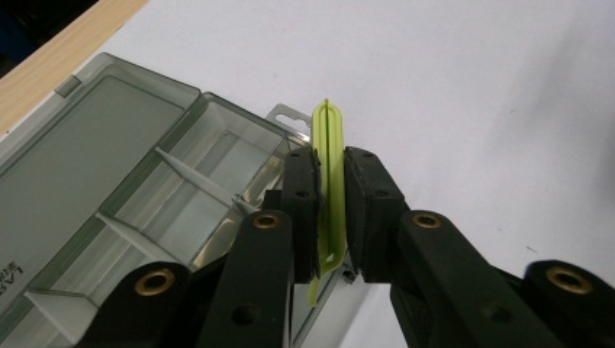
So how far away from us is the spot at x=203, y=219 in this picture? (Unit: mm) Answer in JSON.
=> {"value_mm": 208}
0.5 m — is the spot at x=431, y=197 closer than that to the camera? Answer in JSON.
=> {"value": true}
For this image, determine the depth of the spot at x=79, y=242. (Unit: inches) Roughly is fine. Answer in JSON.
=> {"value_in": 7}
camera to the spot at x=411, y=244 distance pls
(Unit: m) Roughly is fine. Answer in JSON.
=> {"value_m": 0.07}
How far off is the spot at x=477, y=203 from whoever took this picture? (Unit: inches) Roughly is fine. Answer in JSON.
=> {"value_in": 8}
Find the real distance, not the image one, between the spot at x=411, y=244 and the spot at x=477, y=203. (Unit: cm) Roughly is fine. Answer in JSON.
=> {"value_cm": 16}
